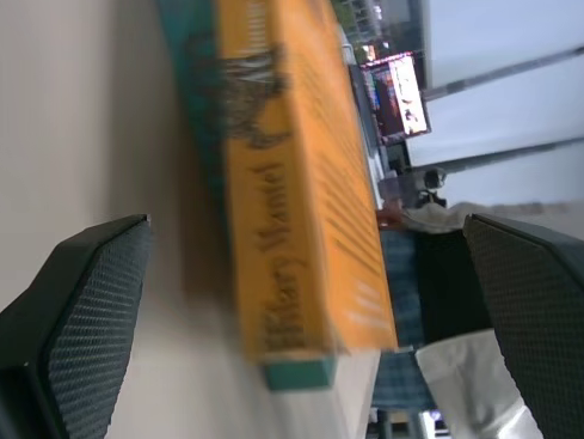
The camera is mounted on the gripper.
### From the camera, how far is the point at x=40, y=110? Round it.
Depth: 13 cm.

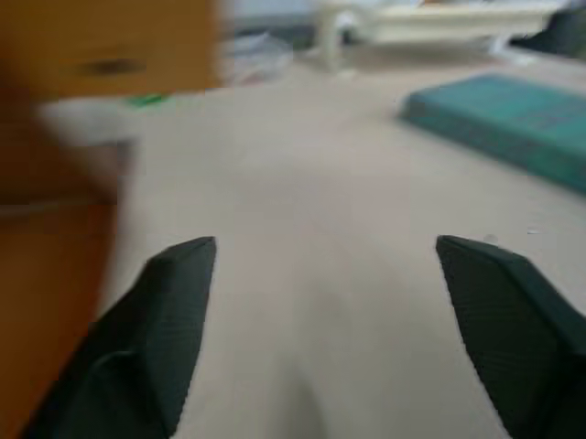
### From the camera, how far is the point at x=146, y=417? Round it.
Depth: 6 cm.

